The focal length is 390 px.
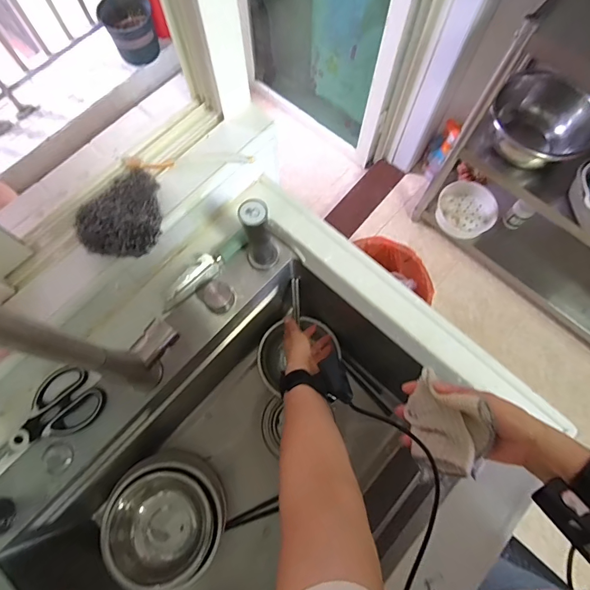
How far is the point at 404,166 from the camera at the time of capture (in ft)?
5.421

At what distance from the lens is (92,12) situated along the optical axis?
1661 mm

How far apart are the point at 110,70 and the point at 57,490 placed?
184.8 centimetres

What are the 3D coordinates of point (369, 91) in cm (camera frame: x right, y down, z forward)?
(27.3, -74.9, 143.9)

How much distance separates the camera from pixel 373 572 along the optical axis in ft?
0.964

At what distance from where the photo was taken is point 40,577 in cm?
56.6

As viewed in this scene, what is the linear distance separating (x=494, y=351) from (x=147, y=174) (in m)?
1.397

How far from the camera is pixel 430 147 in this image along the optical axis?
162.4 cm

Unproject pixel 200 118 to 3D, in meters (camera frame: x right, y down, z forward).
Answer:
(-0.152, -0.283, 0.629)

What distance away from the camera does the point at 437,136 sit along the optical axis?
1.571 m

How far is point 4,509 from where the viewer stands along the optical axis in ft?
1.602

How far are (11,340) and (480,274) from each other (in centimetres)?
155.3

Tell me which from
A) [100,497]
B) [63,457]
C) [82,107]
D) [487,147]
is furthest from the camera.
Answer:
[82,107]

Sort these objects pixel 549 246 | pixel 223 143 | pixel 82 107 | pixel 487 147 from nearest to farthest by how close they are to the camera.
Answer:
pixel 223 143 < pixel 487 147 < pixel 549 246 < pixel 82 107

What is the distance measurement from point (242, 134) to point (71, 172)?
27.4cm

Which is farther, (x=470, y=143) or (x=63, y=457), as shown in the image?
(x=470, y=143)

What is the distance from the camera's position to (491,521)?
1.658 feet

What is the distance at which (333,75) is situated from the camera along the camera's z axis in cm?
154.4

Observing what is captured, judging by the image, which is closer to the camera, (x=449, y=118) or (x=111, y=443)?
(x=111, y=443)

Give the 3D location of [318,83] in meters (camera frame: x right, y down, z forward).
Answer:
(0.099, -0.887, 1.644)

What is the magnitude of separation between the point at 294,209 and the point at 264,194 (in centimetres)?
5.7

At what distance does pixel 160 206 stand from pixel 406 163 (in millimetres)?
1348

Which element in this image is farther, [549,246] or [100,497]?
[549,246]
